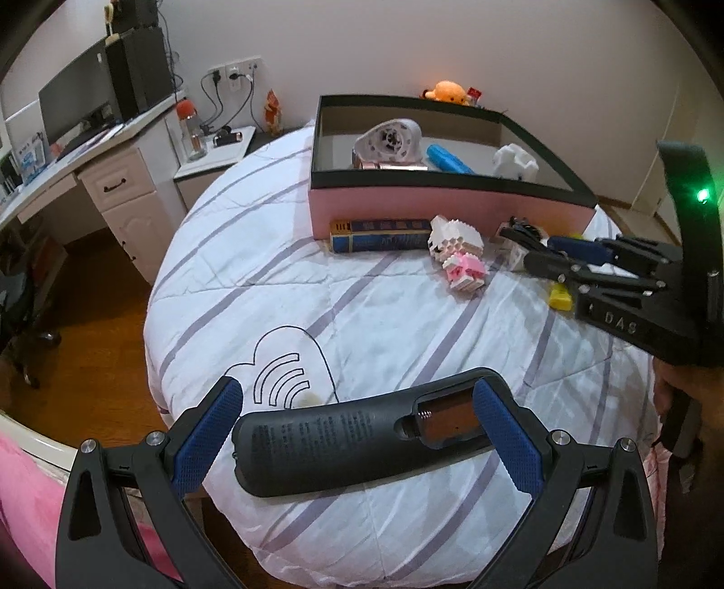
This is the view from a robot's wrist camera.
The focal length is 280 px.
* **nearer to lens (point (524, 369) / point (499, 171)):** Point (524, 369).
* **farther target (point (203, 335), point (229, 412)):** Point (203, 335).
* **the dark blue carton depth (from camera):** 198 mm.
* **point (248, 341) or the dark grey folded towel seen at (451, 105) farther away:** Dark grey folded towel not visible.
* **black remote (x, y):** (362, 442)
